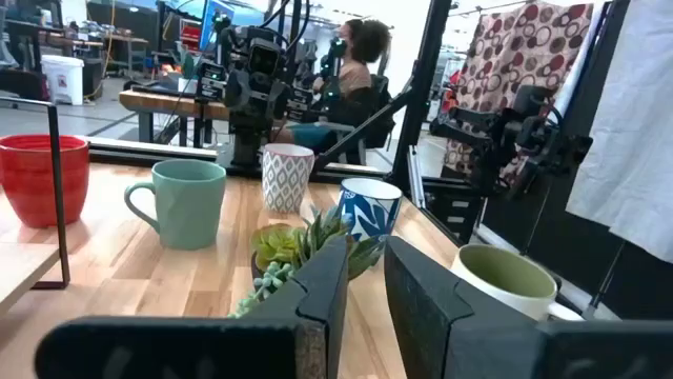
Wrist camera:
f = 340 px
> If objects were handed over in order from the top of the image to the bottom, which of the teal mug at (185, 185) or the white mug at (506, 275) would be handed over last?
The white mug
> Moving from the white mug at (506, 275) to the teal mug at (185, 185), does the horizontal pixel coordinate increase?
No
> Which horizontal direction in the camera image points from the patterned mug at (370, 200) toward the white mug at (506, 275): right or left?
Right
> If the patterned mug at (370, 200) started tipping sideways toward the teal mug at (185, 185), which side of the patterned mug at (370, 200), left or right as the camera sees it, would need a brace?
Left
